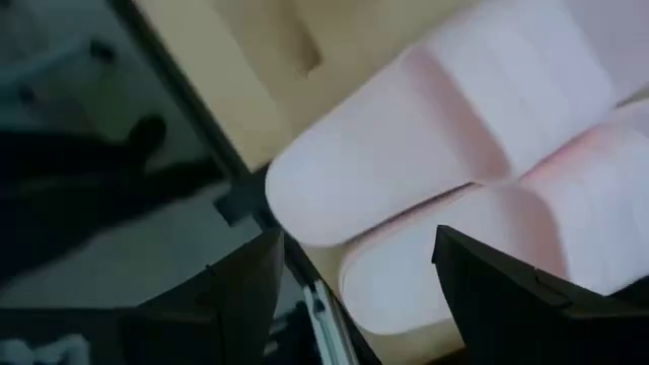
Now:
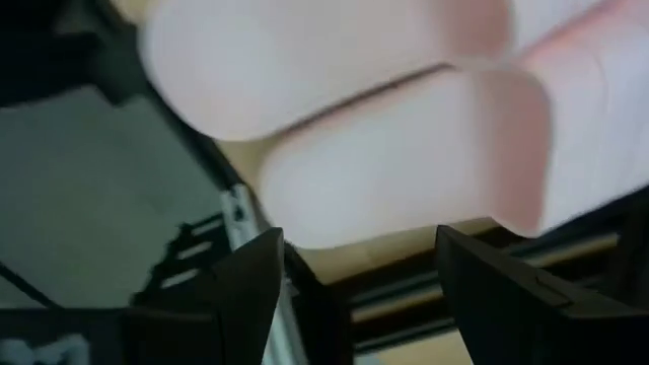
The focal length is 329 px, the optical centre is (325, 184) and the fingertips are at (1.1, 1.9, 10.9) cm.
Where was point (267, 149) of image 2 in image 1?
[343, 252]
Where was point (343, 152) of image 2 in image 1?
[403, 250]
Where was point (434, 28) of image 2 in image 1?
[461, 160]
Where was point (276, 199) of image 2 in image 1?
[353, 292]
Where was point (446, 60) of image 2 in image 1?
[473, 180]
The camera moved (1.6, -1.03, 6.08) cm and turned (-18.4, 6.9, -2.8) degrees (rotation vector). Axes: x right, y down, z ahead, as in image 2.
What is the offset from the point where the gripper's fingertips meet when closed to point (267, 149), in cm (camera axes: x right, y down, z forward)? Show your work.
Same point in image 1: (343, 252)
Lens distortion: small
With the camera's turn undone = (343, 252) rotated by (18.4, -6.9, 2.8) degrees = (302, 145)
Parallax in x = 302 - 267 = 35 px
Pixels from centre = 302 - 325 = -23 px
Depth = (focal length * move right - pixels from centre * move ahead) / parallax = (329 * 1.6 - (-23) * 6.08) / 35 = (526.4 - (-139.84)) / 35 = 666.24 / 35 = 19.0 cm
Right of the camera = (x - centre x) * depth / focal length = (267 - 325) * 19.0 / 329 = -3.3 cm
Down from the camera = (y - centre y) * depth / focal length = (149 - 184) * 19.0 / 329 = -2.0 cm
From the fingertips = (right, down, depth) - fingertips = (-3.3, -2.0, 19.0) - (1.1, 1.9, 10.9) = (-4.4, -3.9, 8.1) cm
Would closing now pinch that exact spot? no
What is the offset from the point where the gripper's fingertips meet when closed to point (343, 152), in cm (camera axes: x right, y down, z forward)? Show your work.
Same point in image 1: (403, 250)
Lens distortion: small
With the camera's turn undone = (403, 250) rotated by (18.4, -6.9, 2.8) degrees = (360, 146)
Parallax in x = 360 - 343 = 17 px
Pixels from centre = 360 - 325 = 35 px
Depth = (focal length * move right - pixels from centre * move ahead) / parallax = (329 * 1.6 - 35 * 6.08) / 17 = (526.4 - 212.8) / 17 = 313.6 / 17 = 18.4 cm
Right of the camera = (x - centre x) * depth / focal length = (343 - 325) * 18.4 / 329 = 1.0 cm
Down from the camera = (y - centre y) * depth / focal length = (152 - 184) * 18.4 / 329 = -1.8 cm
From the fingertips = (right, down, depth) - fingertips = (1.0, -1.8, 18.4) - (1.1, 1.9, 10.9) = (-0.1, -3.7, 7.5) cm
Would closing now pinch that exact spot? no
